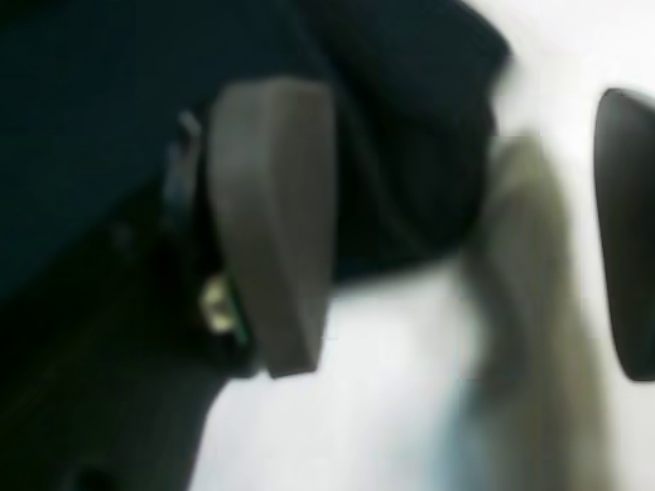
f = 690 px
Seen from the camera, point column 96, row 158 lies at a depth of 142 mm.
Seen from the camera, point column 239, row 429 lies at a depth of 140 mm.
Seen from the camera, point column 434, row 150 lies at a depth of 127 mm.
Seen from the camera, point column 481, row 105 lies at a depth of 130 mm.
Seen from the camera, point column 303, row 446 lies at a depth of 137 mm.
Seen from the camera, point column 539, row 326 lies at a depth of 128 mm.
